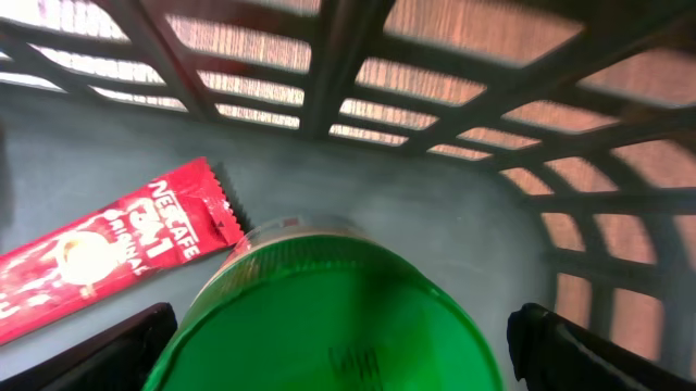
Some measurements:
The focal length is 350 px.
If I poke the left side of the green-lidded jar, as seen in the image, does it move closer to the red sachet near (170, 223)?
no
If the camera's view of one object were obstructed by the other after lining them up, which would be getting obstructed, the red sachet near (170, 223) or the green-lidded jar?
the red sachet
Which direction, right or left, should a viewer glance to move from the green-lidded jar over to the red sachet near (170, 223) in this picture?
left
Moving straight from the camera at a steady speed, which of the red sachet near (170, 223) or the green-lidded jar would be reached sooner?
the green-lidded jar
